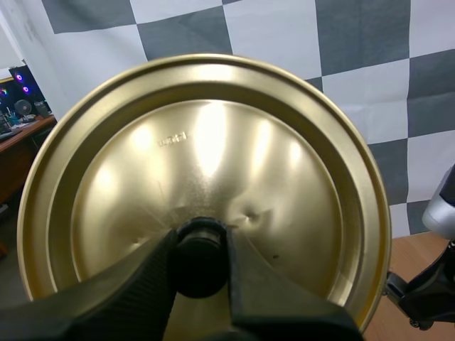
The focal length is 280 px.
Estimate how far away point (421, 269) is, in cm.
55.2
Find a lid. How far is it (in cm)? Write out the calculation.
Pixel: (226, 138)
Endpoints: (32, 167), (385, 201)
Apparent size = sqrt((385 - 32)**2 + (201 - 167)**2) = 355 px
Real size ~ 18.4 cm
Depth = focal length * real size / apparent size = 280 * 18.4 / 355 = 14.5 cm
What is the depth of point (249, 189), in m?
0.143
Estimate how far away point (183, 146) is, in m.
0.145
